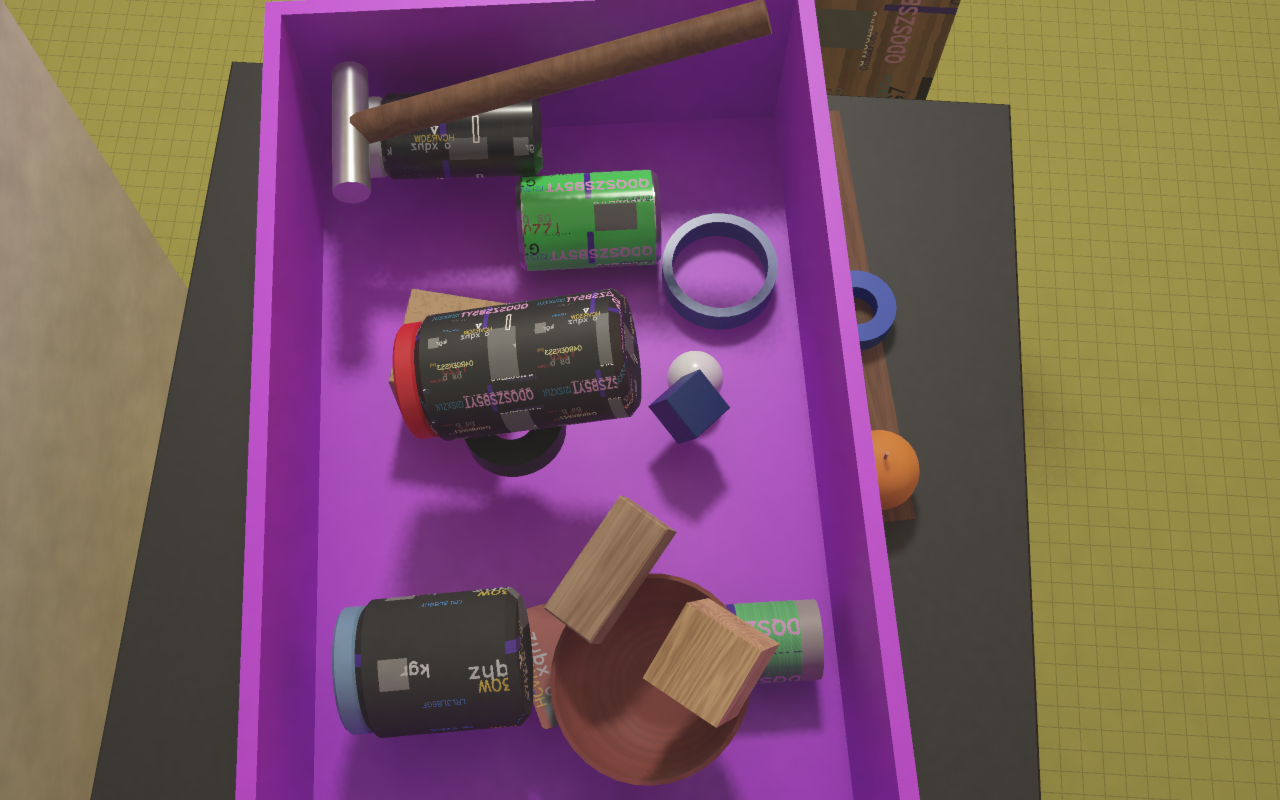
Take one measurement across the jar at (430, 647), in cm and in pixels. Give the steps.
Real size ≈ 8.7 cm
Edges: (426, 595), (438, 732)
Size in the image = sqrt((438 - 426)^2 + (732 - 595)^2) = 138 px
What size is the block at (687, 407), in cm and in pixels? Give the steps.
Real size ≈ 4.6 cm
Edges: (665, 426), (714, 387)
Size in the image = sqrt((714 - 665)^2 + (426 - 387)^2) = 63 px
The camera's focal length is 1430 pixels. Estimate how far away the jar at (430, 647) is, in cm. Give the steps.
Depth = focal length * real size / size in the image = 1430 * 8.7 / 138 = 90.2 cm
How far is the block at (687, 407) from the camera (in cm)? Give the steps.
Depth = focal length * real size / size in the image = 1430 * 4.6 / 63 = 104.4 cm
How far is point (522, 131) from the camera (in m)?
1.081
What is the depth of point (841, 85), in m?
1.664
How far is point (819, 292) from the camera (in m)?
1.026
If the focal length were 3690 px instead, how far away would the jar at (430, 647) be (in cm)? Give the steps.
Depth = focal length * real size / size in the image = 3690 * 8.7 / 138 = 232.6 cm
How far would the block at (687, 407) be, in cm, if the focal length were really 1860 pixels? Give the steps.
Depth = focal length * real size / size in the image = 1860 * 4.6 / 63 = 135.8 cm
